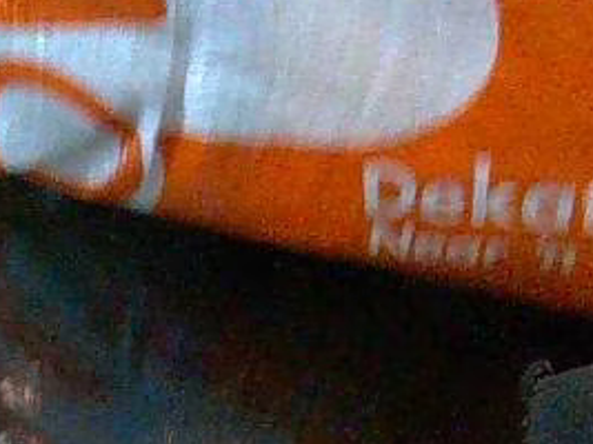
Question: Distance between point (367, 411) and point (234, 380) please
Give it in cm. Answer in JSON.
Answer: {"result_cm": 3.8}

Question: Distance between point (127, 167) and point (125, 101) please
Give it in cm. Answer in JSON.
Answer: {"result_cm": 2.4}

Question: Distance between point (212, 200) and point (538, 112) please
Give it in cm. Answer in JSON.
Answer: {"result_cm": 8.8}

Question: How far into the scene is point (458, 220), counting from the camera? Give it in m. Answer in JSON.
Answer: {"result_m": 0.234}

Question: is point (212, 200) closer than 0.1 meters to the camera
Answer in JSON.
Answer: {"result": false}

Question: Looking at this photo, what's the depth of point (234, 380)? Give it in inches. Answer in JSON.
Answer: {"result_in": 10.0}

